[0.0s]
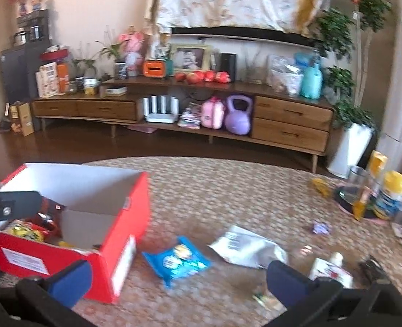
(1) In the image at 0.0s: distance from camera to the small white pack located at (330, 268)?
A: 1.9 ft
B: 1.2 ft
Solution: B
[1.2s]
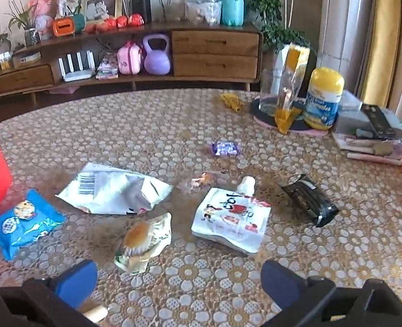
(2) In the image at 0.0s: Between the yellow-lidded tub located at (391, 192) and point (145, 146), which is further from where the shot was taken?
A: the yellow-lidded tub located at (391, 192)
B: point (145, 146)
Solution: B
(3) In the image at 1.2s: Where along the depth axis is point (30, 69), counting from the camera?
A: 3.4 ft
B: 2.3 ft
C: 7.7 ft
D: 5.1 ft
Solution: D
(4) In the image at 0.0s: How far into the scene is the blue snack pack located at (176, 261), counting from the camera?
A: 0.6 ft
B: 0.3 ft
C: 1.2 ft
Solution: C
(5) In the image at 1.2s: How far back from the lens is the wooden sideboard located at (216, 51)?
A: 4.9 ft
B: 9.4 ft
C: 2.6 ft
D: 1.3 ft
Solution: A
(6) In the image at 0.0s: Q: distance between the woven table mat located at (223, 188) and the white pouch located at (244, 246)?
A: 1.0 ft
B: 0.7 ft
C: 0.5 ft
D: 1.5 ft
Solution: B
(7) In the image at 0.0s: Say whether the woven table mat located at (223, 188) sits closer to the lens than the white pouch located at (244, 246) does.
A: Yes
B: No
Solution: B
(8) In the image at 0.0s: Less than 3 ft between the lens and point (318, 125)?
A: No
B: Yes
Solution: A
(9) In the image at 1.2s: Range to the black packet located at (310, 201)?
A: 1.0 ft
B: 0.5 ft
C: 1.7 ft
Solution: A
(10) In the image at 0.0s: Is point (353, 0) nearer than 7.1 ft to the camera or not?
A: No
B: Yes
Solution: B
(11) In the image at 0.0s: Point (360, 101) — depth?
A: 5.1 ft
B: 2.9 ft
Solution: A
